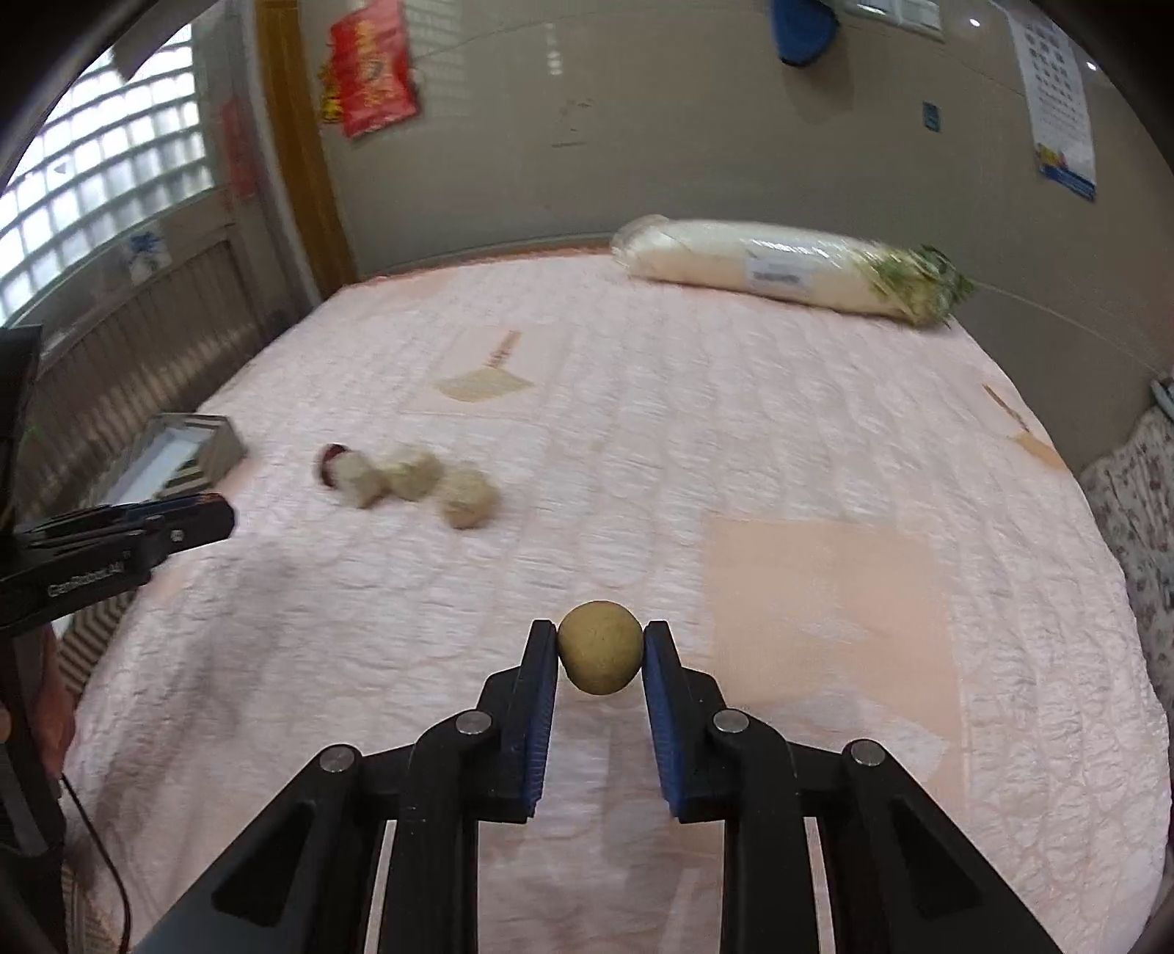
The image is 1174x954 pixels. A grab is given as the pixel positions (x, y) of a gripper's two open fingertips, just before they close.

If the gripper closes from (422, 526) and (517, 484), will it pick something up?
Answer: Yes

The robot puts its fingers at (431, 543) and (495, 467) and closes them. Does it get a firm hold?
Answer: Yes

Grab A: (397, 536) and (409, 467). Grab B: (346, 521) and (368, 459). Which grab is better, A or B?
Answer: B

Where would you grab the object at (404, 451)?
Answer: [[337, 514], [442, 444]]

